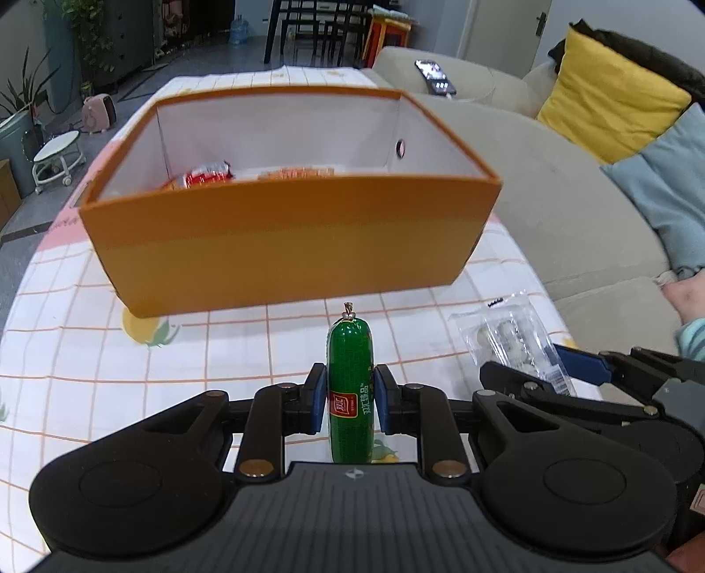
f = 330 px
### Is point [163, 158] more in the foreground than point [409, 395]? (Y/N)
N

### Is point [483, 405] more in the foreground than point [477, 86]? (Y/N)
Y

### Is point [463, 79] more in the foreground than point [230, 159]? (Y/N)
N

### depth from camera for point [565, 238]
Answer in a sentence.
The camera sees point [565, 238] at a depth of 41 cm.

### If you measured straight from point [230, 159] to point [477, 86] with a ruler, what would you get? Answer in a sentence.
The 3D distance between point [230, 159] and point [477, 86] comes to 89 cm.

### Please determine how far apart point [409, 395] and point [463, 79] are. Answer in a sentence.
The distance from point [409, 395] to point [463, 79] is 107 cm.

